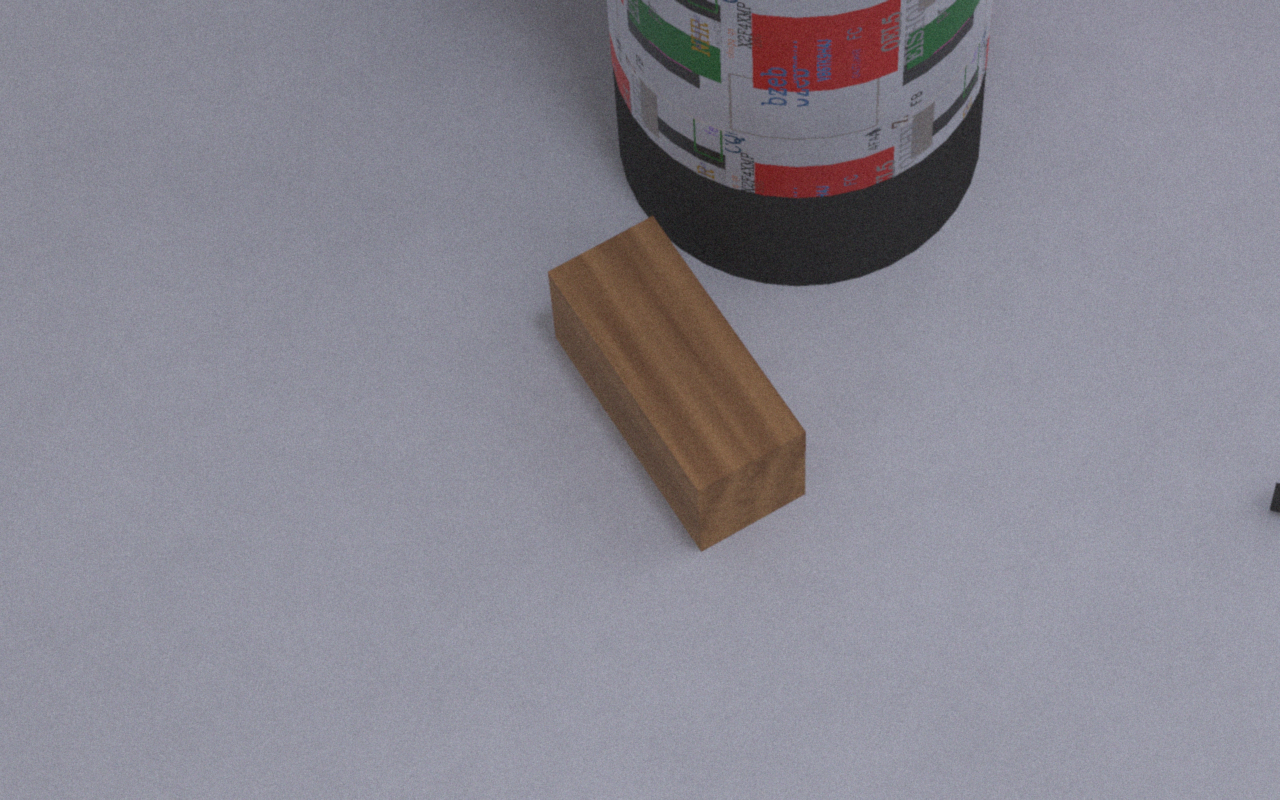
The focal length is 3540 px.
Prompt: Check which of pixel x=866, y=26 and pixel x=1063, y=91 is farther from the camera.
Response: Pixel x=1063, y=91

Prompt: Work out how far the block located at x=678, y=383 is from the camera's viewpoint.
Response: Roughly 793 mm

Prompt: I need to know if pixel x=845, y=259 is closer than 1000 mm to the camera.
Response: Yes

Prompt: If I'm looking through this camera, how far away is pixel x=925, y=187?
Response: Roughly 820 mm

